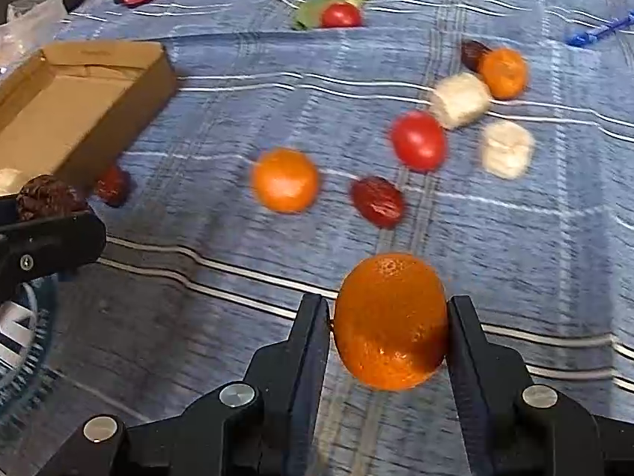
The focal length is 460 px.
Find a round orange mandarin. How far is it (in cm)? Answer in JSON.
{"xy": [390, 321], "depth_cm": 10.3}
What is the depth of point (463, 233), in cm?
22.2
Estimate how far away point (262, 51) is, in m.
0.354
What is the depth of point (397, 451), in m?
0.155
